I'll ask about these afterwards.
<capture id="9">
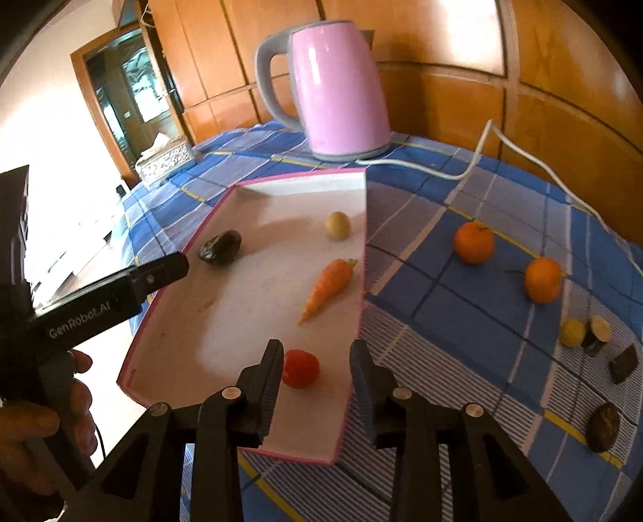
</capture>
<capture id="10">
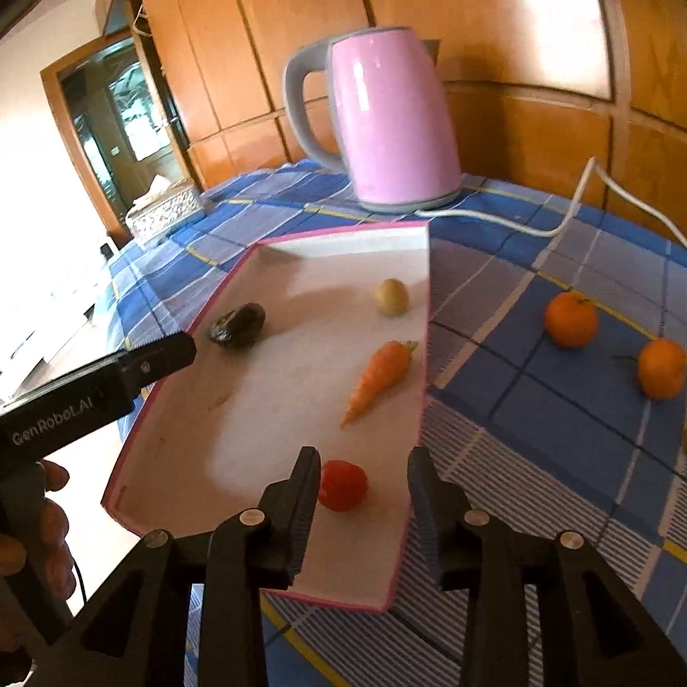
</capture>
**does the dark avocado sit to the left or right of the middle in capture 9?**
left

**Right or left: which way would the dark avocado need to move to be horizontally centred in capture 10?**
right

